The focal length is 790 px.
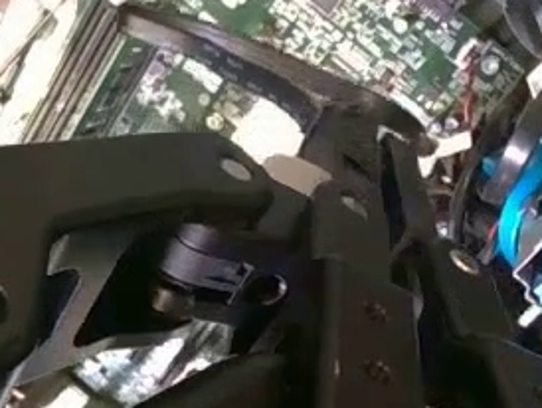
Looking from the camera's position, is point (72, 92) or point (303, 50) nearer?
point (303, 50)

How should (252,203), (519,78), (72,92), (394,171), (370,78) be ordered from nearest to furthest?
1. (252,203)
2. (394,171)
3. (519,78)
4. (370,78)
5. (72,92)

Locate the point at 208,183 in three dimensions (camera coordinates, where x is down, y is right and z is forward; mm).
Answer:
(-3, -8, 104)

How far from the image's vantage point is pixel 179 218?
100 mm

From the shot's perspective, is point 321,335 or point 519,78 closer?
point 321,335

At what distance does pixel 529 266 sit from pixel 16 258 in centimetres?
15.6

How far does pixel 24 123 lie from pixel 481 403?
346 mm

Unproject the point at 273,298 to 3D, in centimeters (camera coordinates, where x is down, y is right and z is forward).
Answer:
(1.3, 0.1, 11.1)

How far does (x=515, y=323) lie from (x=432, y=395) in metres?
0.019

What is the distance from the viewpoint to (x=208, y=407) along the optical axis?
0.079m

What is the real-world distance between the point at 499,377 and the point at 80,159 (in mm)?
56

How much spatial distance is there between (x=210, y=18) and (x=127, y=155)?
26.3 cm

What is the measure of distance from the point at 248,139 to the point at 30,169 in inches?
10.53

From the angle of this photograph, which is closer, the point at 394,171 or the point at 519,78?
the point at 394,171

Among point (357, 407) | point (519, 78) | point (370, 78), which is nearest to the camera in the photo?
point (357, 407)

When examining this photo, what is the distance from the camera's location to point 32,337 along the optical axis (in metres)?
0.073

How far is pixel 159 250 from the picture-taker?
0.342 feet

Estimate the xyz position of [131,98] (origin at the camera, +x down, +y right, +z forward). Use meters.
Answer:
(-0.050, -0.066, 0.378)

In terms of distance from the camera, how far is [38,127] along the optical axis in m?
0.391

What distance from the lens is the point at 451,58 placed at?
321mm

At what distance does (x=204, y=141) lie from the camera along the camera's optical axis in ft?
0.370

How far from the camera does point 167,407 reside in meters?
0.077

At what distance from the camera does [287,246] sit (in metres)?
0.110
